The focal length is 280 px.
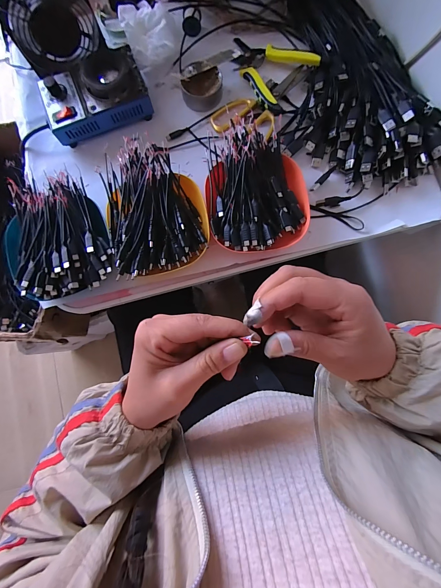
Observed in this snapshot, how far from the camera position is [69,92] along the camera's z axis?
1.332 feet

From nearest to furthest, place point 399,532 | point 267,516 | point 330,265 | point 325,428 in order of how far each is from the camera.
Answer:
point 399,532 < point 267,516 < point 325,428 < point 330,265

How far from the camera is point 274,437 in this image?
252 millimetres

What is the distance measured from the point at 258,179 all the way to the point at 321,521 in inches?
14.11

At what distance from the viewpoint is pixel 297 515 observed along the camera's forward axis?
0.194 m

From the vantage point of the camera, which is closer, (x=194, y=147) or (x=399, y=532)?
(x=399, y=532)

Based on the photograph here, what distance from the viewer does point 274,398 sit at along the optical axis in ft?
1.102

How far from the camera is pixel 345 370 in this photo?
0.215 meters

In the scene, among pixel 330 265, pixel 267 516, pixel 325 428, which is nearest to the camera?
pixel 267 516

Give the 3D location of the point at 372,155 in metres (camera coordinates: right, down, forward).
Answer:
(0.209, -0.189, 0.381)

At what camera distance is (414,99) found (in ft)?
1.262

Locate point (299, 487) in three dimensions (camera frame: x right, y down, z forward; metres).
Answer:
(0.060, 0.146, 0.210)

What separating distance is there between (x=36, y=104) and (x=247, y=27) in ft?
1.200

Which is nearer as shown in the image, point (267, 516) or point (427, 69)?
point (267, 516)

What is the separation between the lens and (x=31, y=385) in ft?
2.902

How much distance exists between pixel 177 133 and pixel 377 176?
1.004 ft

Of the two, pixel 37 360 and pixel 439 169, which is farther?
pixel 37 360

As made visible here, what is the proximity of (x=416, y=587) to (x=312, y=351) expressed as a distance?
12.2 centimetres

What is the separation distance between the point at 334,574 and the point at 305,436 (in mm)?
93

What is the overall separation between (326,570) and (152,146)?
45.2 cm

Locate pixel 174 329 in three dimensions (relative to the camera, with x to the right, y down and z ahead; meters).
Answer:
(-0.033, 0.026, 0.203)

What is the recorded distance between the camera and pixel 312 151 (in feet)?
1.355

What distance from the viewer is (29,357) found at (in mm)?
857
